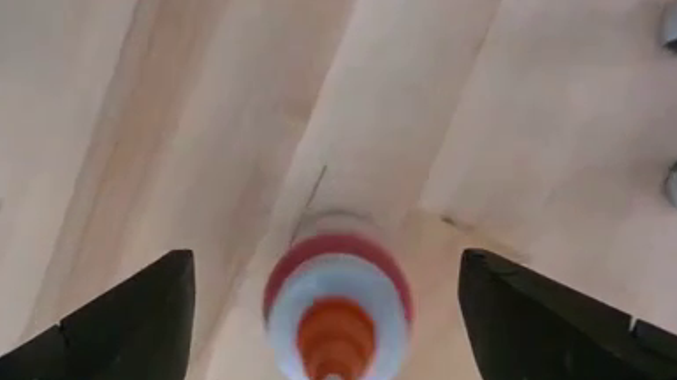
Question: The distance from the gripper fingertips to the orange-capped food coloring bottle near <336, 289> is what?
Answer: It's 0.002 m.

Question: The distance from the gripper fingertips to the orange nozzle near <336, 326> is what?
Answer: It's 0.009 m.

